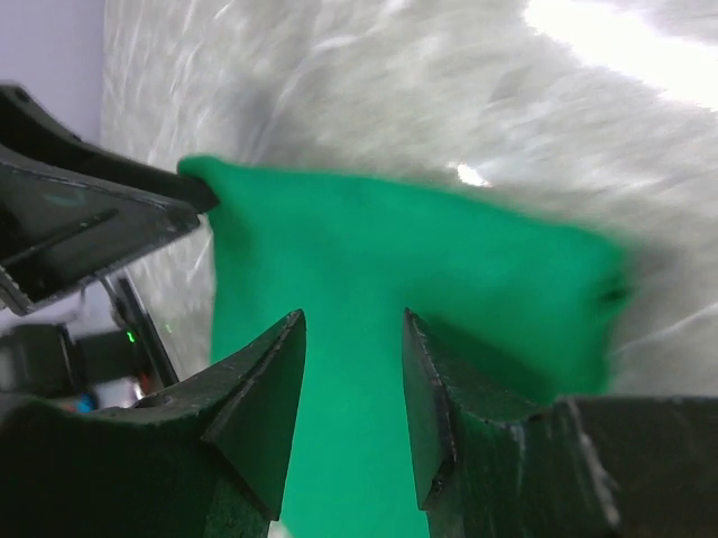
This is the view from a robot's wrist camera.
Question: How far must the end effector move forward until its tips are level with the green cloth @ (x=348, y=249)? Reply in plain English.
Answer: 5.2 centimeters along the approach axis.

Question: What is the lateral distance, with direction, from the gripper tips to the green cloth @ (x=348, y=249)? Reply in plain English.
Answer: Roughly 0.4 centimeters to the left for the green cloth @ (x=348, y=249).

